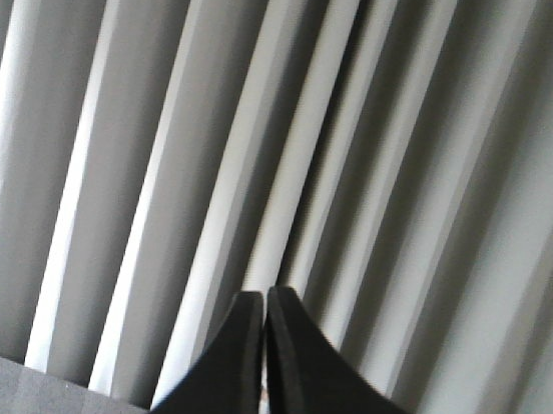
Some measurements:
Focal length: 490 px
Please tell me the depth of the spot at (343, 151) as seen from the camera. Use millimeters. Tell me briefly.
The spot at (343, 151) is at a depth of 640 mm.
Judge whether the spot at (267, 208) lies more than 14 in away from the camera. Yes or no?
yes
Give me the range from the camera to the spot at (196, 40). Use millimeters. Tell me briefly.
Seen from the camera, the spot at (196, 40) lies at a depth of 626 mm.
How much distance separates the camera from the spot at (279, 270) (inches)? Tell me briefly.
In camera coordinates, the spot at (279, 270) has a depth of 28.1 in.
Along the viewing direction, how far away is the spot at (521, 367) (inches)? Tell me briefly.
Along the camera's viewing axis, the spot at (521, 367) is 28.2 in out.
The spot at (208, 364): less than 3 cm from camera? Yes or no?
no
